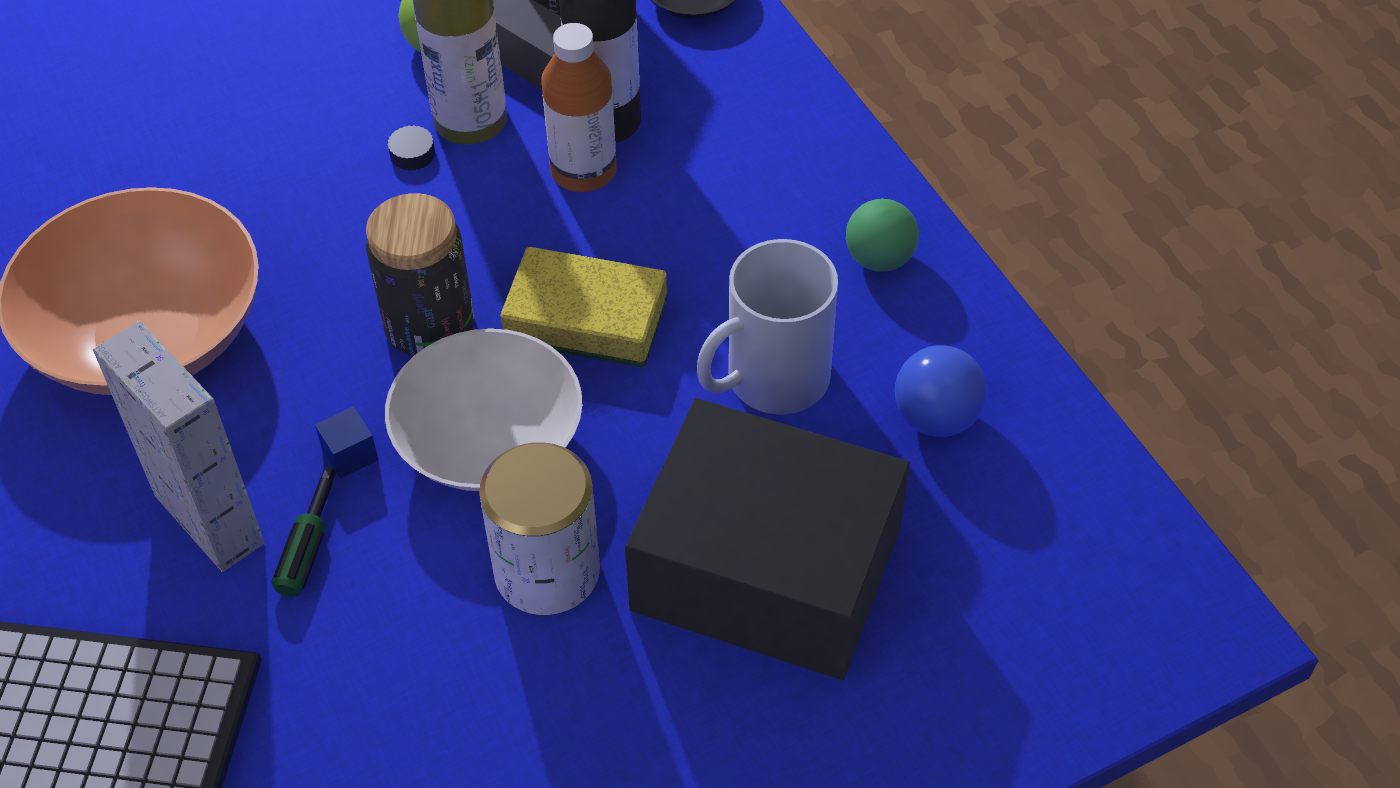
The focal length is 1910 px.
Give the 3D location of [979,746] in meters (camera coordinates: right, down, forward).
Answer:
(0.184, 0.232, 1.255)

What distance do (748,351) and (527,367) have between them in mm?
170

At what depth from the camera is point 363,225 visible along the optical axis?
5.032 ft

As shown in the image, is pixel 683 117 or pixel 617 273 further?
pixel 683 117

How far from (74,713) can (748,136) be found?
0.705 metres

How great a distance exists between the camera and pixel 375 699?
127.9cm

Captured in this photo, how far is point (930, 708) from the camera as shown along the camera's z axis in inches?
50.08

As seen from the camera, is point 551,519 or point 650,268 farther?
point 650,268

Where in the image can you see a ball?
(882, 235)

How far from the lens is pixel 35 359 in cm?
140.6

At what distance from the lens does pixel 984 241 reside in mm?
2671

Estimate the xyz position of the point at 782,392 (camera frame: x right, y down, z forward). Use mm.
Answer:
(60, -1, 1396)

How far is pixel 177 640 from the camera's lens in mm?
1307

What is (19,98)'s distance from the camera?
5.326ft

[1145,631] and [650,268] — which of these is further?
[650,268]

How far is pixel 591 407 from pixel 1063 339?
1.280m

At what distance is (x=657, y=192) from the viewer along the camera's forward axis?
155.3 cm

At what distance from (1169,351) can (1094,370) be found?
109 millimetres

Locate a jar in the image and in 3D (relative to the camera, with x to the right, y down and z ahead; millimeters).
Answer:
(418, 271), at (-203, -88, 1372)
